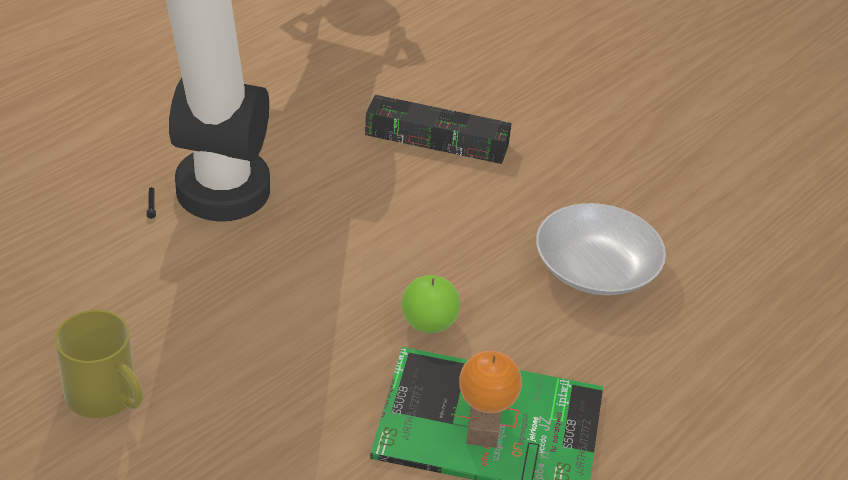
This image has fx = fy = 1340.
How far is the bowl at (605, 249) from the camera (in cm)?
173.3
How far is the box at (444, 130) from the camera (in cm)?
190.4
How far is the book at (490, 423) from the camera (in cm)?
152.9
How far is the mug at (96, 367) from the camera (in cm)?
150.4
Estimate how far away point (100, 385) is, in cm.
148.0
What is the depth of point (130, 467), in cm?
146.7
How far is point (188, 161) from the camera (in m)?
1.803
